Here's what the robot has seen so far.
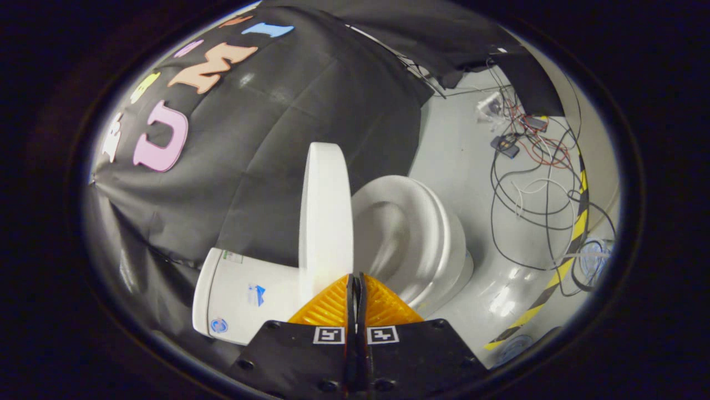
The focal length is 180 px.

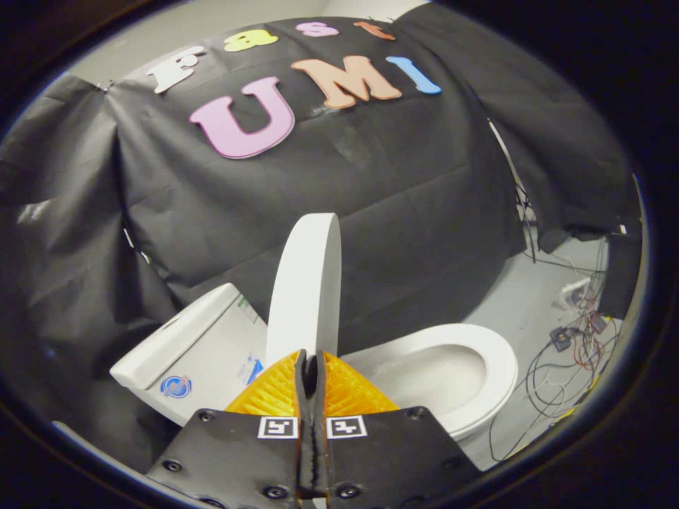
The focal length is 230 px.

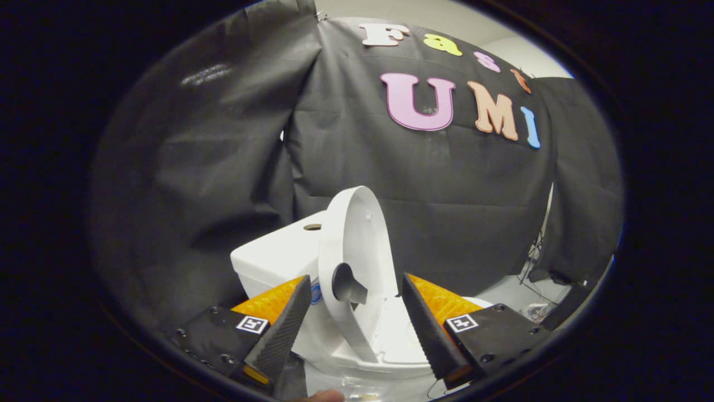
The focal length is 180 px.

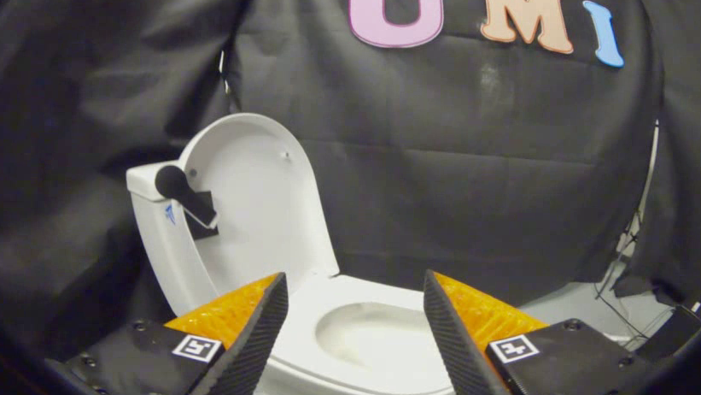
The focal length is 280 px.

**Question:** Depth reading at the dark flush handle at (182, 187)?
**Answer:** The depth is 29.9 centimeters.

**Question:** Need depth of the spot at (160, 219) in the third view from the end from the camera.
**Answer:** Somewhere near 53.2 centimeters.

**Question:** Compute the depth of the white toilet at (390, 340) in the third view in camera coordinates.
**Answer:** Depth: 32.0 centimeters.

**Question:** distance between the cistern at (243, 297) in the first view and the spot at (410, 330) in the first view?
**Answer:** I'd say 41.6 centimeters.

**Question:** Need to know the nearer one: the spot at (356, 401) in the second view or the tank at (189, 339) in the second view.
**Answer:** The nearer one is the spot at (356, 401) in the second view.

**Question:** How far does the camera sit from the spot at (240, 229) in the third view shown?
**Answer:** About 34.3 centimeters from the camera.

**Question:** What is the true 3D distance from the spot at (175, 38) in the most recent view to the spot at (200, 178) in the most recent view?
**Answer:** 46.3 centimeters or so.

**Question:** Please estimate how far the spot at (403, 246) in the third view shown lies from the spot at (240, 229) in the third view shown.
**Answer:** Roughly 56.5 centimeters in a straight line.

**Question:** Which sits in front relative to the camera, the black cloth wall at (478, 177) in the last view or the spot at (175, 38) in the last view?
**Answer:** That's the spot at (175, 38) in the last view.

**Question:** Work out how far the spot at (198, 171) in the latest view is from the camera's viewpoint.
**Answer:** It's 35.4 centimeters away.

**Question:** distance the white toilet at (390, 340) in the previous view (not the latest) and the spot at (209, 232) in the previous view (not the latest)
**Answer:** Somewhere around 47.6 centimeters.

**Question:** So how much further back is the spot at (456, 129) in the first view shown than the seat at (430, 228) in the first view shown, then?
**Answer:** The spot at (456, 129) in the first view shown is 49.3 centimeters farther back.

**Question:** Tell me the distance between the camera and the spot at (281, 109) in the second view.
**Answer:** The depth is 53.9 centimeters.

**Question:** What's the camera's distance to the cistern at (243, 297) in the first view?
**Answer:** Somewhere near 30.6 centimeters.

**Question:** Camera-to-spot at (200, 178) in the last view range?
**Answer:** Depth: 36.0 centimeters.

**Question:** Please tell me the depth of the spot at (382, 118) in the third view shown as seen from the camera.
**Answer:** It's roughly 57.9 centimeters from the lens.

